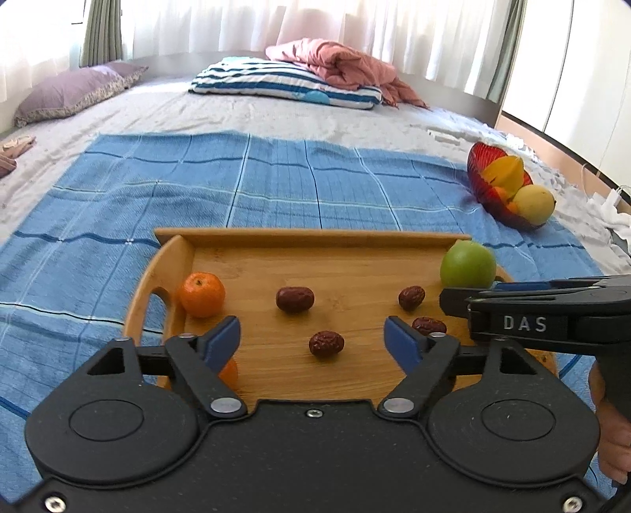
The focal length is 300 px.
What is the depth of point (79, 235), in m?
0.261
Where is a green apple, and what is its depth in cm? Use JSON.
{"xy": [468, 263], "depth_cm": 25.6}
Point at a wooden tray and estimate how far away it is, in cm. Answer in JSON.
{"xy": [316, 239], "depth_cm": 30.3}
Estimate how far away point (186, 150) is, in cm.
45.6
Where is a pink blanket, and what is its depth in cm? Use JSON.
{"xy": [339, 63], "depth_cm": 89.5}
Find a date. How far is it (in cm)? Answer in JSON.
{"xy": [325, 343], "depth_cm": 20.5}
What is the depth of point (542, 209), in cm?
41.9
